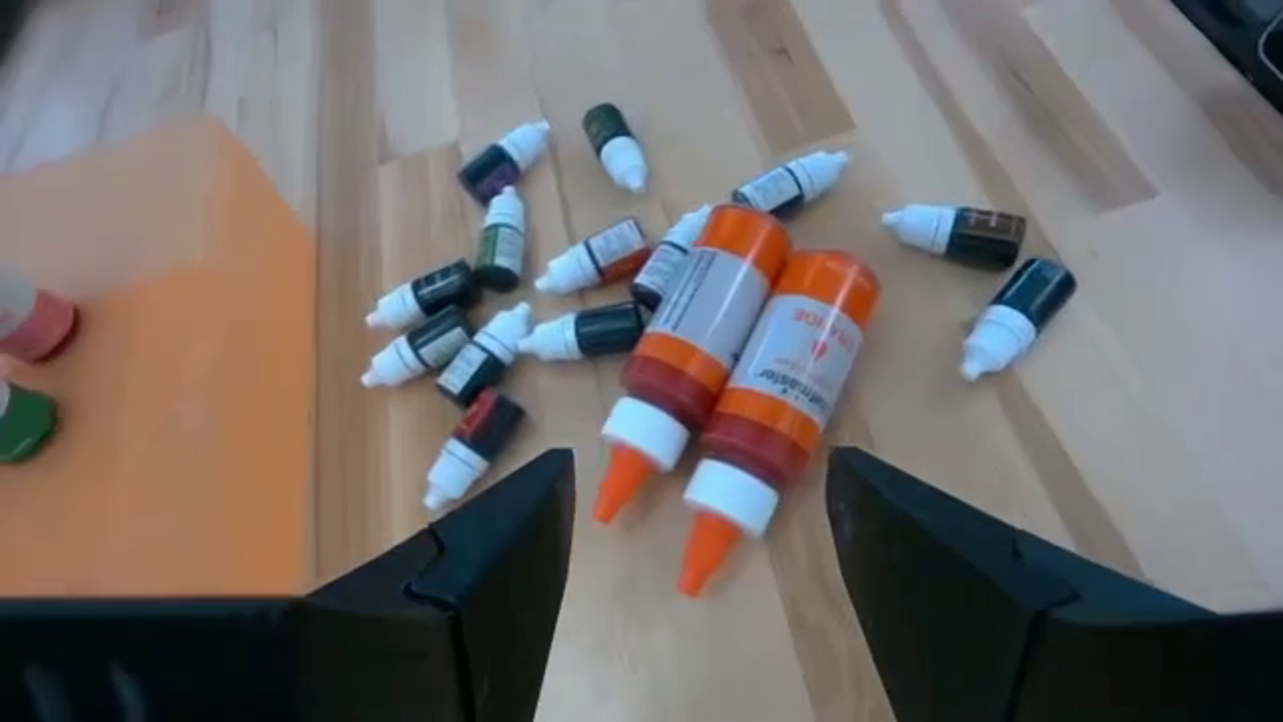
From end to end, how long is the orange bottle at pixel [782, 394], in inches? About 4.7 inches, I think.
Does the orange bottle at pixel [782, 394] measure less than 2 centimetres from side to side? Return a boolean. False
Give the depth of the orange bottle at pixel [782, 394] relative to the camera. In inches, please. 7.9 inches, roughly.
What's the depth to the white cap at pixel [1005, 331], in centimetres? Maybe 21.3 centimetres.
